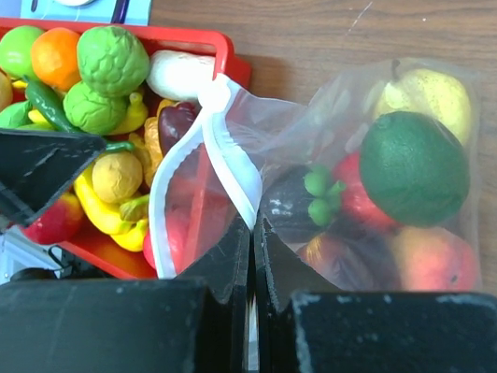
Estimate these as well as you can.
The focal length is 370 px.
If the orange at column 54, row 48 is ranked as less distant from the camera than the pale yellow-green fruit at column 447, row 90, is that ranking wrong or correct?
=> Wrong.
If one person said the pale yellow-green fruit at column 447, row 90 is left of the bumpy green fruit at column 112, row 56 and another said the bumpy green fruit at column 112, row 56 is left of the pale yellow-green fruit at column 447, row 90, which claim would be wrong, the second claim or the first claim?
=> The first claim.
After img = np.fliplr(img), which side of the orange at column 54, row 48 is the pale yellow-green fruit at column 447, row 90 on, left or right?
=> Left.
